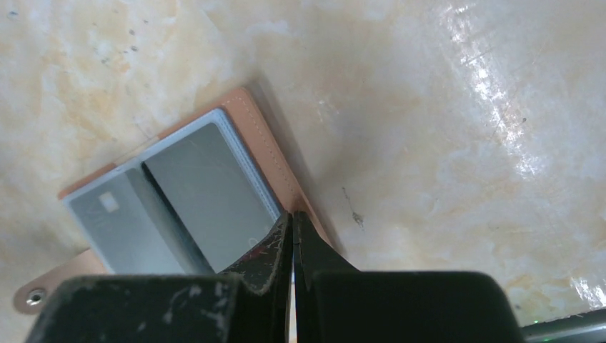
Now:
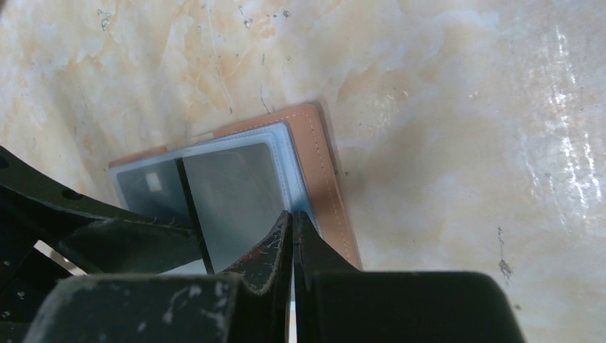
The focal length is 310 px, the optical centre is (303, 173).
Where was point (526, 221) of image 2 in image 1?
[358, 177]
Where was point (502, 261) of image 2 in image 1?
[353, 213]
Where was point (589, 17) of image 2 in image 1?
[343, 14]
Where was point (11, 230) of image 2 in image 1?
out of view
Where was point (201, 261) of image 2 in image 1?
hidden
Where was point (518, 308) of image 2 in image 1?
[377, 248]
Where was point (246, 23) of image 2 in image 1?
[105, 62]
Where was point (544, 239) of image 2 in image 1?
[375, 187]
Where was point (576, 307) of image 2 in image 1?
[412, 234]
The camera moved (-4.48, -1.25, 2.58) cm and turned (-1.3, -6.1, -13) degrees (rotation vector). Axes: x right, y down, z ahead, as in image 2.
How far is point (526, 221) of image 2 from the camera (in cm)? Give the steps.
Same point in image 1: (358, 177)
Lens distortion: small
Corrected for the turn = (358, 177) rotated by (1.3, 6.1, 13) degrees = (391, 186)
Disparity in x = 391 - 526 = -135 px
Pixels from centre = 391 - 303 = 88 px
Depth = (focal length * move right - pixels from centre * move ahead) / disparity = (310 * (-4.48) - 88 * 2.58) / (-135) = (-1388.8 - 227.04) / (-135) = -1615.84 / (-135) = 12.0 cm
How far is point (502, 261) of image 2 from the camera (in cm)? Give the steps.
Same point in image 1: (353, 213)
Lens distortion: small
Corrected for the turn = (353, 213) rotated by (1.3, 6.1, 13) degrees = (377, 221)
Disparity in x = 377 - 502 = -125 px
Pixels from centre = 377 - 303 = 74 px
Depth = (focal length * move right - pixels from centre * move ahead) / disparity = (310 * (-4.48) - 74 * 2.58) / (-125) = (-1388.8 - 190.92) / (-125) = -1579.72 / (-125) = 12.6 cm
